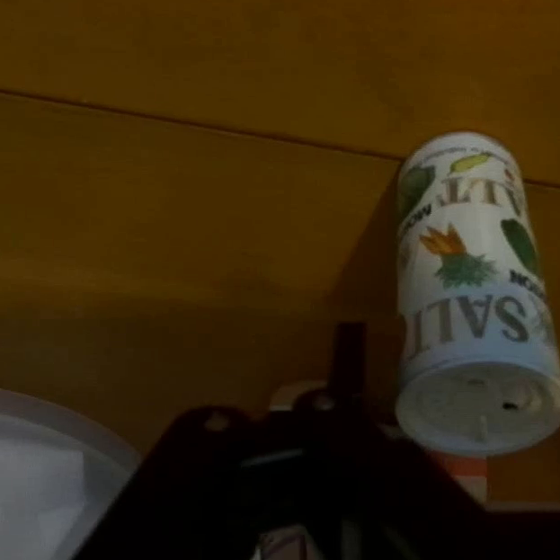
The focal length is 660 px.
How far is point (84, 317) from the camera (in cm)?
26.8
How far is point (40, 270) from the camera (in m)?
0.250
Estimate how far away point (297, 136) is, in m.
0.212
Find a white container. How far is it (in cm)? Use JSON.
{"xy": [484, 397], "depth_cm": 15.3}
